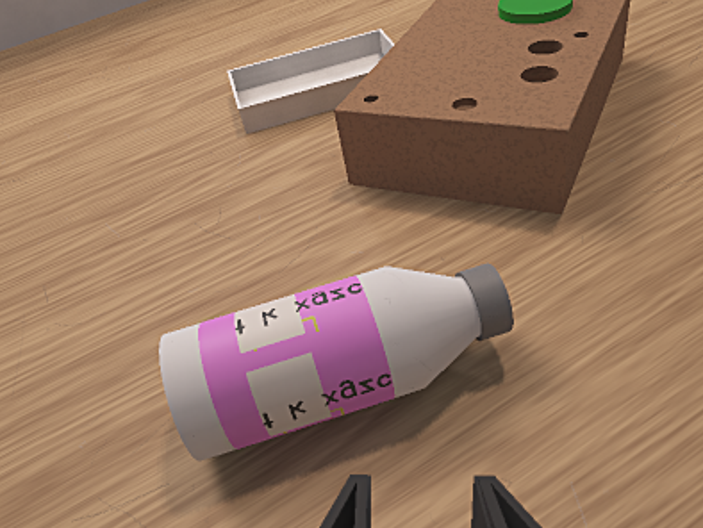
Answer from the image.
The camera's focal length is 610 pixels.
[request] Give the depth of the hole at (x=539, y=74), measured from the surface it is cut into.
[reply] about 0.3 in
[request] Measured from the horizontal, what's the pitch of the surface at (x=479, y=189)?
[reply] about 90°
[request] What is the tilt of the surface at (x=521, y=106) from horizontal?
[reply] about 0°
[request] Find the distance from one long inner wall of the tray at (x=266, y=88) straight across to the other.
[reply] about 2.7 in
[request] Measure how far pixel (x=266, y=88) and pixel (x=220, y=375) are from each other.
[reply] about 13.4 in
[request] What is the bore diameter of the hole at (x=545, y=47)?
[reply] about 0.8 in
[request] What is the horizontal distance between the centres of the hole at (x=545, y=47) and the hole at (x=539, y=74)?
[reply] about 1.4 in
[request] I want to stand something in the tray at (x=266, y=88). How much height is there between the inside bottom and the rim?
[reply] about 0.7 in
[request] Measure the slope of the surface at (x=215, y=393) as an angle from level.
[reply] about 47°
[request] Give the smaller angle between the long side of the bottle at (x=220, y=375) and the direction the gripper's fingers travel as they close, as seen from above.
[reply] about 16°
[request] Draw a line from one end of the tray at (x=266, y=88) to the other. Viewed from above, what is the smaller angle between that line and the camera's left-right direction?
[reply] about 15°
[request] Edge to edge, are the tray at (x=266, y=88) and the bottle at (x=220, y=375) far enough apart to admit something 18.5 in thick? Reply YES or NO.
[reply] NO
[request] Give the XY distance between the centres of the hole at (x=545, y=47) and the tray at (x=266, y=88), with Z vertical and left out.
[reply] about 7.1 in
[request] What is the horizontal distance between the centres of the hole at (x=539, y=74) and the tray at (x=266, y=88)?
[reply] about 7.6 in
